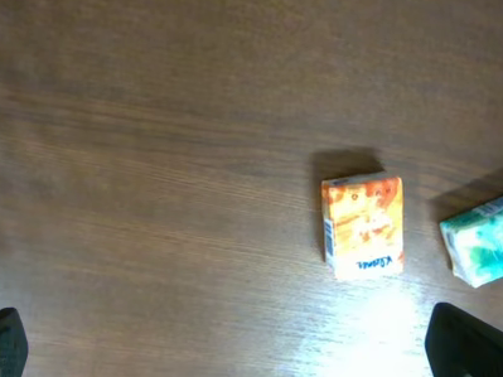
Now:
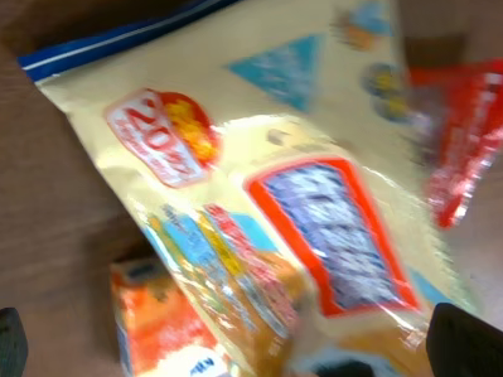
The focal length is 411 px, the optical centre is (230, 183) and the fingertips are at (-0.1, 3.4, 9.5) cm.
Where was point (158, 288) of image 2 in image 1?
[352, 190]
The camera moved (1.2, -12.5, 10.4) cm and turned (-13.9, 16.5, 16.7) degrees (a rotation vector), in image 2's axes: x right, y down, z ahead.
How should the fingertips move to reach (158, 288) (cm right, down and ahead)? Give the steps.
In image 1: (352, 190)
Lens distortion: small
Corrected for the turn = (352, 190) rotated by (13.9, -16.5, -16.7) degrees = (216, 73)
Parallax in y = 73 - 288 = -215 px
Pixels from centre = 73 - 183 = -110 px
Depth = (focal length * move down - pixels from centre * move ahead) / parallax = (411 * (-12.5) - (-110) * 10.4) / (-215) = (-5137.5 - (-1144)) / (-215) = -3993.5 / (-215) = 18.6 cm
Right of the camera = (x - centre x) * depth / focal length = (158 - 230) * 18.6 / 411 = -3.3 cm
Down from the camera = (y - centre y) * depth / focal length = (288 - 183) * 18.6 / 411 = 4.8 cm
Offset = (right, down, depth) - fingertips = (-3.3, 4.8, 18.6) - (-0.1, 3.4, 9.5) = (-3.2, 1.4, 9.1) cm
Would closing now pinch that exact spot? no
